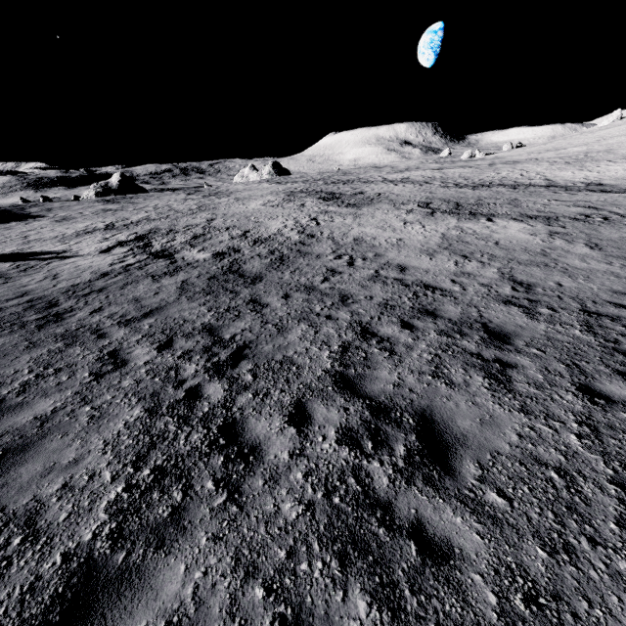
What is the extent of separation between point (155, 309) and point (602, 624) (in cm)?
1030

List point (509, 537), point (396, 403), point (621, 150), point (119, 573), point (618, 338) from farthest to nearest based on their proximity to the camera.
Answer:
1. point (621, 150)
2. point (618, 338)
3. point (396, 403)
4. point (509, 537)
5. point (119, 573)

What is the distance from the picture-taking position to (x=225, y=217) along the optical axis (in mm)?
29078

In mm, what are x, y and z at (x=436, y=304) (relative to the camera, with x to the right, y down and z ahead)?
(3592, -241, 9086)

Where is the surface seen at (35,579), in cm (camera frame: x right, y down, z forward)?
(-248, 238, 279)

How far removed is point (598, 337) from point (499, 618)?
6790 millimetres

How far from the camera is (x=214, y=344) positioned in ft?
23.6

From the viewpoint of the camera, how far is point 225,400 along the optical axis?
5.26 metres

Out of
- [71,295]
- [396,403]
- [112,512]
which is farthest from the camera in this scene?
[71,295]

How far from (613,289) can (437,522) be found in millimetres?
10258

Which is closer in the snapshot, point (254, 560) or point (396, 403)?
point (254, 560)

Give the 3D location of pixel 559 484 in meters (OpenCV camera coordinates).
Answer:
(2.83, 1.97, 3.59)

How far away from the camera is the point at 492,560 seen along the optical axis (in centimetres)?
289

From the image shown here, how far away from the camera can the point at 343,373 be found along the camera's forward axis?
19.4ft

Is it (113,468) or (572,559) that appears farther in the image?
(113,468)

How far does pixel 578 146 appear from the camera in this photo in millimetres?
60062

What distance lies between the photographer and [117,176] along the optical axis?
76.7m

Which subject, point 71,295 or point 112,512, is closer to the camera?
point 112,512

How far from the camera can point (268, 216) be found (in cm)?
2761

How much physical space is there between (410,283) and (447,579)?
9081 mm

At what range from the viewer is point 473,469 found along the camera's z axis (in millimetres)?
3826

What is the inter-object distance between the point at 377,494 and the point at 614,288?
34.7 ft

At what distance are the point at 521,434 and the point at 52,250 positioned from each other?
26.1 metres
